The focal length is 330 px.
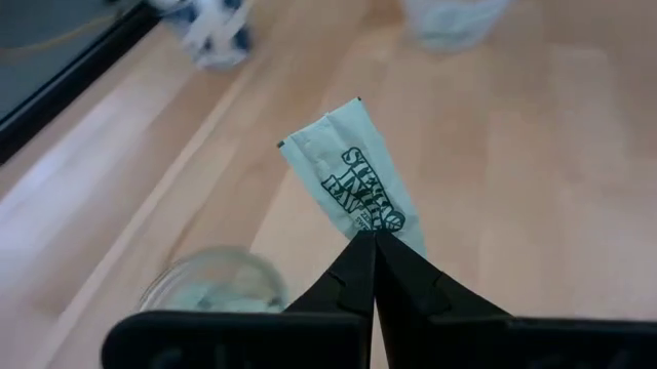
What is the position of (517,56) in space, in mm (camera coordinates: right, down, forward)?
(177, -125, 313)

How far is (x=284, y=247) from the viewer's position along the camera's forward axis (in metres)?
0.214

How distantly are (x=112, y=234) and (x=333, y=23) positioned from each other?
0.984 ft

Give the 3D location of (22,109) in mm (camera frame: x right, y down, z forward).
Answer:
(-272, -69, 289)

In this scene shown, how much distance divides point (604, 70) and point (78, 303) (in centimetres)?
44.5

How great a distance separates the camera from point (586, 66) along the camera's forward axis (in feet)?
0.977

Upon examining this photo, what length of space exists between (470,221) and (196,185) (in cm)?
19.6

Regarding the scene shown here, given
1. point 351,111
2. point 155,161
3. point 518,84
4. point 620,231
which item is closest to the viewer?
point 351,111

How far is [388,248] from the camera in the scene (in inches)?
3.47

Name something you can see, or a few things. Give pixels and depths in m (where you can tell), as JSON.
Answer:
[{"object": "narrow clear cup", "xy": [214, 285]}, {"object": "packet", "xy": [353, 185], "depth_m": 0.103}]

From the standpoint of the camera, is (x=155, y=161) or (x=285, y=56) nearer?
(x=155, y=161)

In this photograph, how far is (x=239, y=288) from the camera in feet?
0.653

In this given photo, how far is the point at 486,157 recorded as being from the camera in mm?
245

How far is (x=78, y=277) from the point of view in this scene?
0.691 ft

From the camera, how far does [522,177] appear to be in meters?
0.233

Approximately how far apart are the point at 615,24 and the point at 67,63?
1.814ft

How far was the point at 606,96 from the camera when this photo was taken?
10.79 inches

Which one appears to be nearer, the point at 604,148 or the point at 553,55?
the point at 604,148
